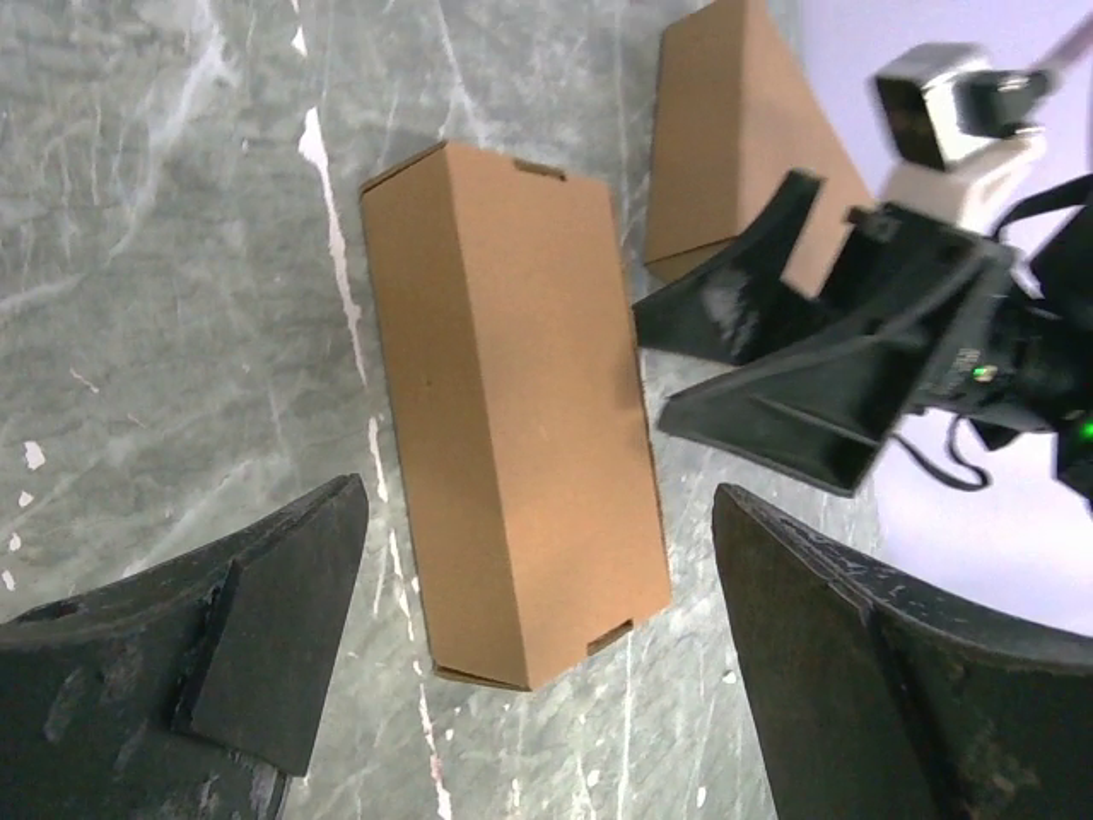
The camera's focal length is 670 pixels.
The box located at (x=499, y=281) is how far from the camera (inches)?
8.9 inches.
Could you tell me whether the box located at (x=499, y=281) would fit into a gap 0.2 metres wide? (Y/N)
Y.
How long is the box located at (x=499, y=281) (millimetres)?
178 millimetres.
